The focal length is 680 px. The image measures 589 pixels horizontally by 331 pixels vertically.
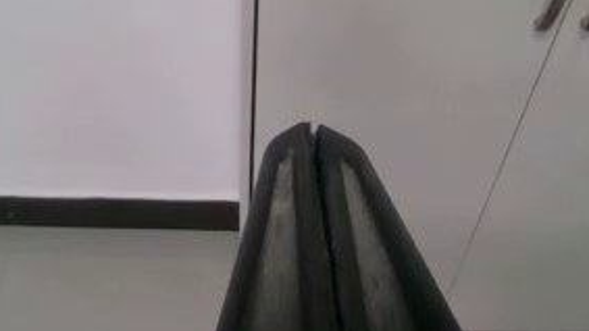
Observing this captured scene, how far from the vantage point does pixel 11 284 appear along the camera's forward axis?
3.795 feet

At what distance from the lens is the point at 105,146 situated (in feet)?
3.65

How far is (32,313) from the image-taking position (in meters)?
1.12

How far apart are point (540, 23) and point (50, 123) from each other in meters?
0.77

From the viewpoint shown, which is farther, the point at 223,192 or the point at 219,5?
the point at 223,192

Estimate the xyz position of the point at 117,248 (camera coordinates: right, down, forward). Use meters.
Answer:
(-0.325, 0.151, 1.220)

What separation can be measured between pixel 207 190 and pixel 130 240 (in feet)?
0.59

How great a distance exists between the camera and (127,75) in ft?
3.30

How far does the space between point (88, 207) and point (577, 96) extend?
848mm

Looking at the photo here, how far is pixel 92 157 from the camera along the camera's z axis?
1.13 metres

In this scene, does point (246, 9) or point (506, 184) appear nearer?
point (246, 9)

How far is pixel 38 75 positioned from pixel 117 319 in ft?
1.40

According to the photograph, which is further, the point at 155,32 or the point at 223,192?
the point at 223,192

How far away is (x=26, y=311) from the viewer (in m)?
1.13

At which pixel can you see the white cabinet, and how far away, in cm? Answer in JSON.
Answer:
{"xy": [417, 44], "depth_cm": 60.8}

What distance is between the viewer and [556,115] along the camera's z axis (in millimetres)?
689

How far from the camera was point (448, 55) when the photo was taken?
2.036 ft

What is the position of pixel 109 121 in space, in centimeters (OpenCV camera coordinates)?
(-29.8, -7.0, 107.3)
